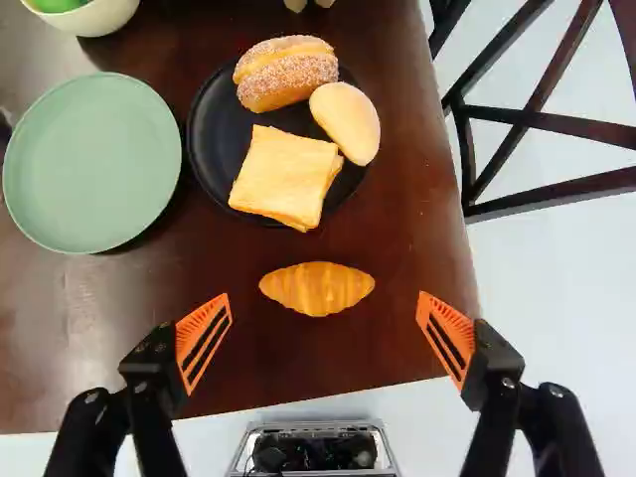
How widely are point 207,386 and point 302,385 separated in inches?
4.90

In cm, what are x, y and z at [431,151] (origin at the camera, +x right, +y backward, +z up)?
(15.0, -34.0, 13.8)

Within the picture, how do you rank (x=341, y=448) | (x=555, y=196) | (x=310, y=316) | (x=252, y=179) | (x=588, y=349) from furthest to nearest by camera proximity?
(x=588, y=349), (x=341, y=448), (x=555, y=196), (x=310, y=316), (x=252, y=179)

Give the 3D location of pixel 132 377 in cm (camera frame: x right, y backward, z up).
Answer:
(-8.3, -9.9, -5.5)

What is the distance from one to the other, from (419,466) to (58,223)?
150.5cm

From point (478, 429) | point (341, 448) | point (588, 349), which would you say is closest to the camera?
point (478, 429)

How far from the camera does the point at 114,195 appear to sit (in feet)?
1.037

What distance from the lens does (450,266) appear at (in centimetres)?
32.5

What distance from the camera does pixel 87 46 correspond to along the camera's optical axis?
1.126 ft

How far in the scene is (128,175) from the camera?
0.318 metres

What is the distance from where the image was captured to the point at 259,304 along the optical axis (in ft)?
1.038

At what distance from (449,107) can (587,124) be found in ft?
1.126

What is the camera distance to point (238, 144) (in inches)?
12.96

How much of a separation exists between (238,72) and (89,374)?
0.441m

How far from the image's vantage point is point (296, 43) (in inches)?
11.17

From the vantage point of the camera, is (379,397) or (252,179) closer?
(252,179)

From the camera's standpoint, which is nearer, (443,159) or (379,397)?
(443,159)

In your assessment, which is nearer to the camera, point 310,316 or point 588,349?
point 310,316

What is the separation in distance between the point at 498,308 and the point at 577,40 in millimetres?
1014

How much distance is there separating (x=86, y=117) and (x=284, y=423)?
1210mm

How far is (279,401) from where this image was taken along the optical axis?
30.6 cm

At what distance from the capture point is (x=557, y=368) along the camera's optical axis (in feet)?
3.488

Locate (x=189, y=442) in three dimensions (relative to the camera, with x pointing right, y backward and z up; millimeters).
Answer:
(-604, -1008, -853)
